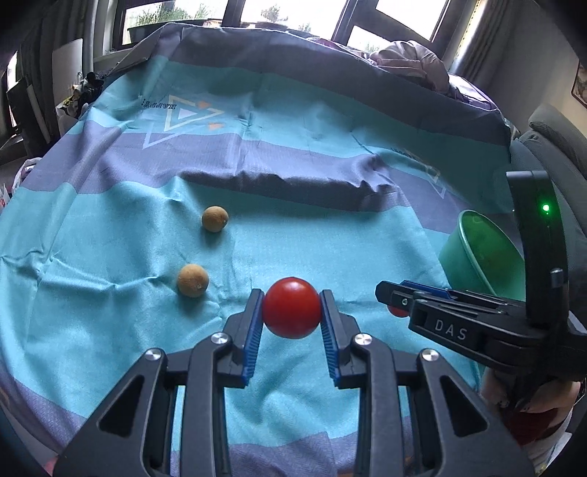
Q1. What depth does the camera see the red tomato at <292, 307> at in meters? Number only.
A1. 0.102

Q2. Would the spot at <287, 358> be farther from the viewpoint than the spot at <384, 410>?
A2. yes

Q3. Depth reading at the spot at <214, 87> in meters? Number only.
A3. 0.401

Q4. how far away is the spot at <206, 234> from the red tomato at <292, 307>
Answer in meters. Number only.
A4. 0.146

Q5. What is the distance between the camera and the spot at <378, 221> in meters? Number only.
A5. 0.284

